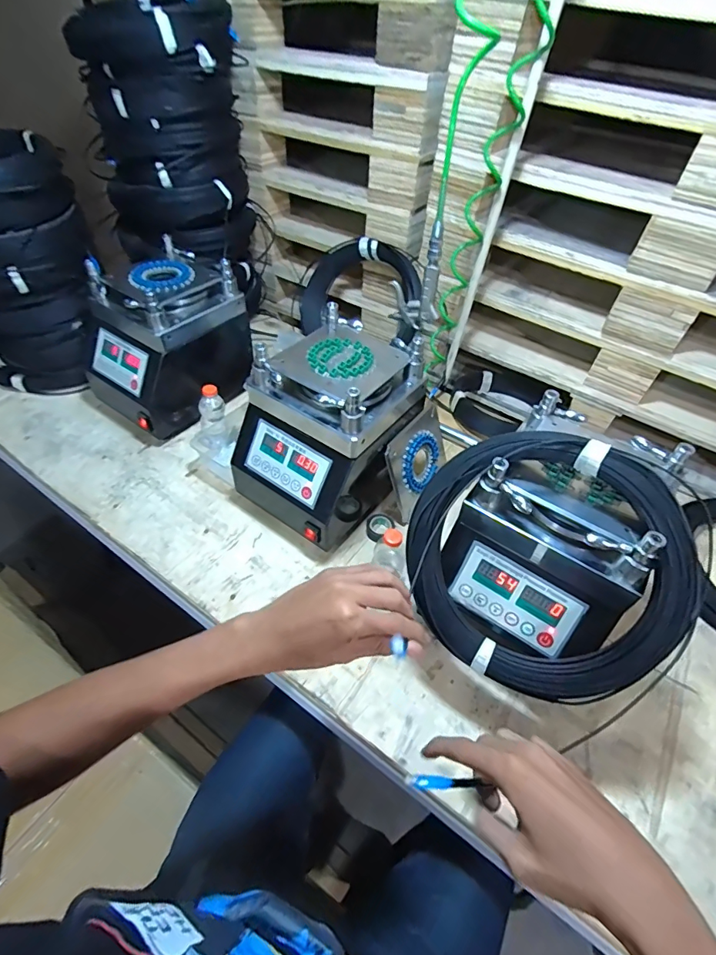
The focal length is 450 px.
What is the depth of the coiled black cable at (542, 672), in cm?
52.5
